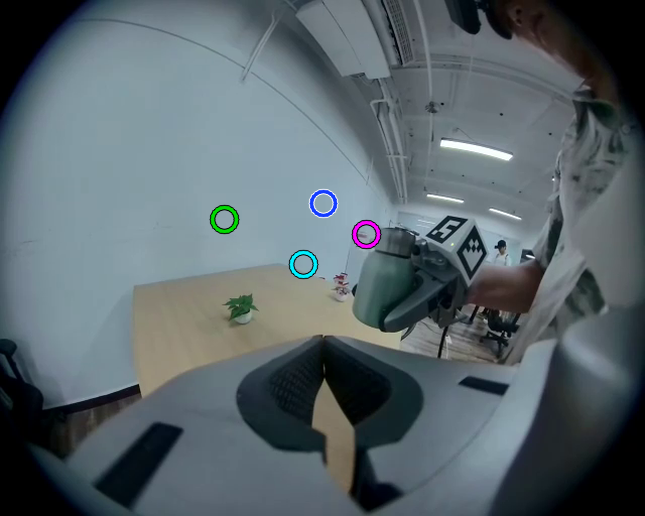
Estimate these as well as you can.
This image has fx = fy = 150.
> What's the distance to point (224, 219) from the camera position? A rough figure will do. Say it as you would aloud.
eighty-five centimetres
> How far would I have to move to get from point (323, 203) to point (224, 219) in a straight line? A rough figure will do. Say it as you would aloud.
one hundred sixteen centimetres
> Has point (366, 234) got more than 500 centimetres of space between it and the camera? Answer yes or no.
no
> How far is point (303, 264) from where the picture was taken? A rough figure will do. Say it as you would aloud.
one hundred seventy centimetres
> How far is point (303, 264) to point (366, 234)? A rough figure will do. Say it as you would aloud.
one hundred fifty-seven centimetres
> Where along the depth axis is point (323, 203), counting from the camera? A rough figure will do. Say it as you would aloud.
one hundred seventy-four centimetres
